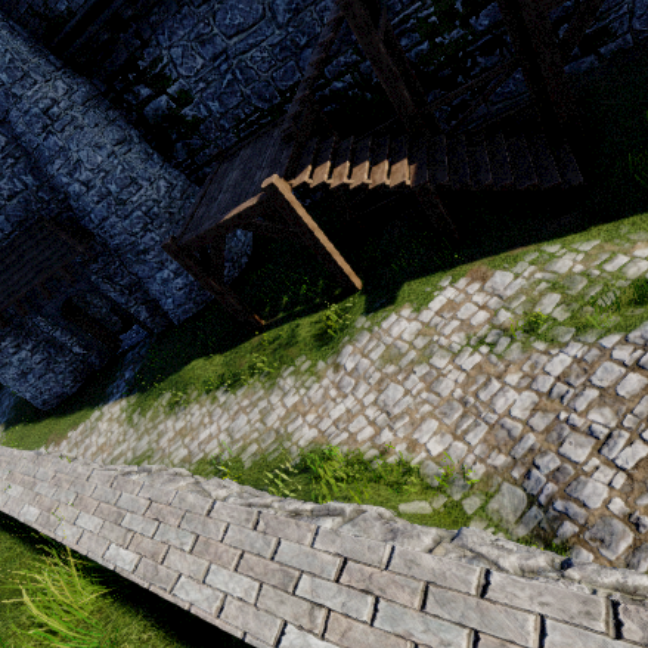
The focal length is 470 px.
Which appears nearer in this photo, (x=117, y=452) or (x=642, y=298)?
(x=642, y=298)

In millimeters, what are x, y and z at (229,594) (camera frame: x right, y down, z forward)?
(-425, 1214, 2123)

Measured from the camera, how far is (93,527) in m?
3.05

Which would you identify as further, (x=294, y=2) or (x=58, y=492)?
(x=294, y=2)

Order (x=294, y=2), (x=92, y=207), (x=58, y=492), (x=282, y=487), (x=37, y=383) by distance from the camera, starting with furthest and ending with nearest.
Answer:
(x=37, y=383) > (x=92, y=207) > (x=294, y=2) > (x=282, y=487) > (x=58, y=492)

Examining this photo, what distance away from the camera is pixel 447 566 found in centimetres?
167

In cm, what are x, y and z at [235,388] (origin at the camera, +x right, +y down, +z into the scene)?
(-218, 160, 1161)

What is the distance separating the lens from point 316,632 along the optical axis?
179cm

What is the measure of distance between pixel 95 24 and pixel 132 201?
437cm

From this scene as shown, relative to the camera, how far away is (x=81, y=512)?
3246 millimetres

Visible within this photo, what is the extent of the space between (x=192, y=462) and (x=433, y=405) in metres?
5.75

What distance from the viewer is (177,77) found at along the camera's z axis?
42.7 feet

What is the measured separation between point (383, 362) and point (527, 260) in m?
3.12

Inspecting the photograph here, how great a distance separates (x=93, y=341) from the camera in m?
17.6

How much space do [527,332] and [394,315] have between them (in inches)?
107

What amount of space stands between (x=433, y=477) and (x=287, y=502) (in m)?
3.41

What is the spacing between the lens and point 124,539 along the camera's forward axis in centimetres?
279

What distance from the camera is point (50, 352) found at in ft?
58.3

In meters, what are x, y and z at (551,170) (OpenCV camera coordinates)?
(4.19, -2.83, 8.74)

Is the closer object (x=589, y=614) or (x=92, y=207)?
(x=589, y=614)

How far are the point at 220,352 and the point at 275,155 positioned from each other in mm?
5365

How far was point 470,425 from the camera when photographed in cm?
696

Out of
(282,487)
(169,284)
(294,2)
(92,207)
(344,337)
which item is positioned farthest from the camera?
(169,284)
